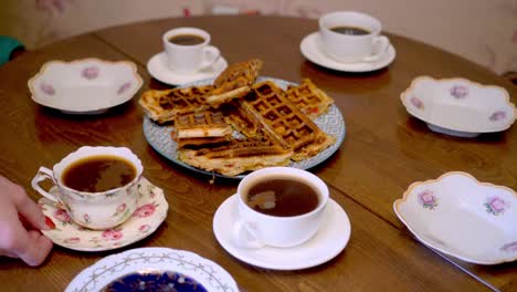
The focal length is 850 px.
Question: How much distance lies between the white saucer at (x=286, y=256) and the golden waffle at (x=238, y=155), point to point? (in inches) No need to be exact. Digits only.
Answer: 6

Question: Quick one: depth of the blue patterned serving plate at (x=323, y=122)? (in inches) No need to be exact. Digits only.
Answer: 43

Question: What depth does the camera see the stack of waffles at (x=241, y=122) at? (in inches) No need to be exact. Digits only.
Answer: 43

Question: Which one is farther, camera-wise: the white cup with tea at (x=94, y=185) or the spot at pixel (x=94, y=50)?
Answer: spot at pixel (x=94, y=50)

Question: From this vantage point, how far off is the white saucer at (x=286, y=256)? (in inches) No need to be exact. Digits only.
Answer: 35

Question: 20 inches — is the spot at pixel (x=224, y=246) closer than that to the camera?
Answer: no

